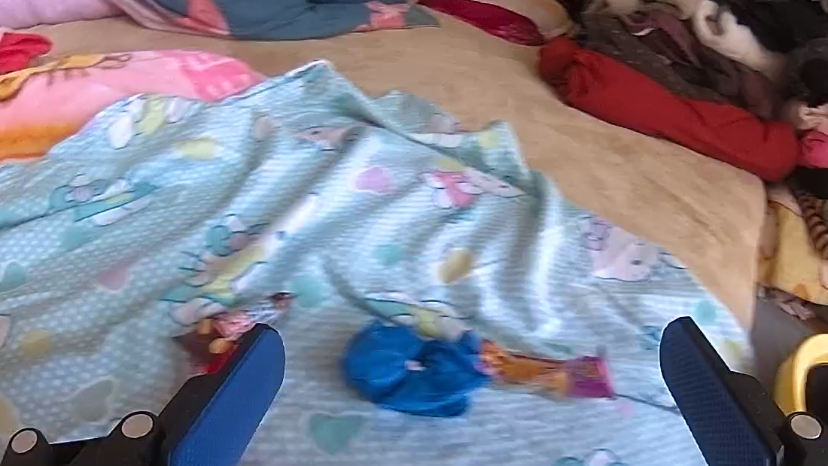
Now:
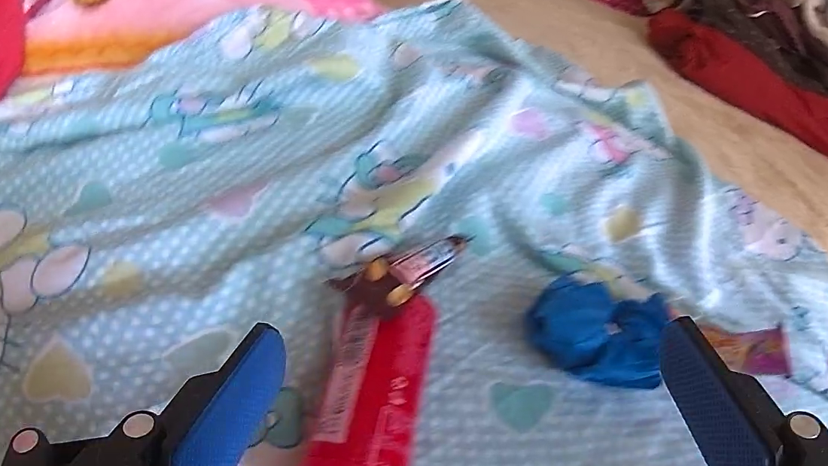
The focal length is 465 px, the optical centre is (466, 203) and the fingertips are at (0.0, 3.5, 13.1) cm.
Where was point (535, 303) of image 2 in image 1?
[349, 346]
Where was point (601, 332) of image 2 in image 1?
[399, 369]
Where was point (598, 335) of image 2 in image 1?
[394, 372]
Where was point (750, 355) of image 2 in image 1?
[570, 381]
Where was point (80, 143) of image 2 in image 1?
[0, 231]
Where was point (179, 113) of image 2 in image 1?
[73, 201]
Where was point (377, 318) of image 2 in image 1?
[207, 365]
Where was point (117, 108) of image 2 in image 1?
[26, 199]
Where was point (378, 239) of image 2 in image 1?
[214, 301]
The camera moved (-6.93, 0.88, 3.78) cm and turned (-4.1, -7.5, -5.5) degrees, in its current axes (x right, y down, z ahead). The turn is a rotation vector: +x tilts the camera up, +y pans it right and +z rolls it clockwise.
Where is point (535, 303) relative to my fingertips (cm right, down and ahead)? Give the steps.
In image 1: (349, 346)
Lens distortion: too large to triangulate
Depth by eye ≈ 20.9 cm
Right of the camera = (x - centre x) · depth / focal length = (535 - 466) · 20.9 / 465 = 3.1 cm
Down from the camera = (y - centre y) · depth / focal length = (303 - 203) · 20.9 / 465 = 4.5 cm
Offset = (right, down, depth) - fingertips = (3.1, 4.5, 20.9) - (0.0, 3.5, 13.1) = (3.1, 1.0, 7.8) cm
Would the fingertips close on that exact spot? no
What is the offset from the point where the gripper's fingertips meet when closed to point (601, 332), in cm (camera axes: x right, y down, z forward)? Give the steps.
In image 1: (399, 369)
Lens distortion: too large to triangulate
Depth by eye ≈ 18.8 cm
Right of the camera ≈ 5.8 cm
Down from the camera ≈ 5.5 cm
Offset = (right, down, depth) - fingertips = (5.8, 5.5, 18.8) - (0.0, 3.5, 13.1) = (5.8, 2.0, 5.7) cm
Would the fingertips close on that exact spot? no
